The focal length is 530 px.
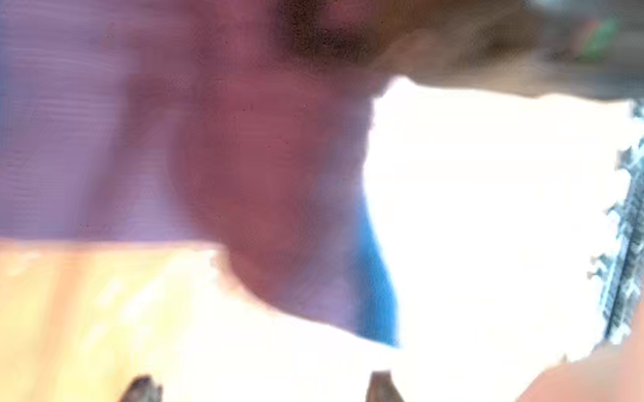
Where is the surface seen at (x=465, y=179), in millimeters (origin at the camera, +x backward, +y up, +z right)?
(-211, 9, 52)

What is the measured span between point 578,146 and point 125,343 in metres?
0.183

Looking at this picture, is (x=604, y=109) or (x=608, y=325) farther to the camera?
(x=608, y=325)

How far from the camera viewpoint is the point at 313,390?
210 mm

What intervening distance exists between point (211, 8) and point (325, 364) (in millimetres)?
127

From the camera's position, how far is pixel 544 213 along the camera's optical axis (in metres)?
0.225

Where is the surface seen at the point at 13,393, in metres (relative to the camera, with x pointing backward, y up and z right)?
(-0.176, -0.058, -0.102)

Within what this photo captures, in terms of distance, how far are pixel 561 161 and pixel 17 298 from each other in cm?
20.3

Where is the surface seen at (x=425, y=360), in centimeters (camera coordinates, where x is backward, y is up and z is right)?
(-22.2, -5.4, 3.7)

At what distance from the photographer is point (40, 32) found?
151 mm

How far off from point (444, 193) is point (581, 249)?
65 millimetres

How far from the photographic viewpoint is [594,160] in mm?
227

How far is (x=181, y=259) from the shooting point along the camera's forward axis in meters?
0.183

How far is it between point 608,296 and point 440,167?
0.095 metres

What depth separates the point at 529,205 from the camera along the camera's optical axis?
0.727ft

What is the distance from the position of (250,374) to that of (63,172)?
0.094m

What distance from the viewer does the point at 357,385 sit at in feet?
0.708

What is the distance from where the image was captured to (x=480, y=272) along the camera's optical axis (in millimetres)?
221

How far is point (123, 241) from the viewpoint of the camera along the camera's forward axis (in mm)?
172

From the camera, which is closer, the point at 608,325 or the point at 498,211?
the point at 498,211
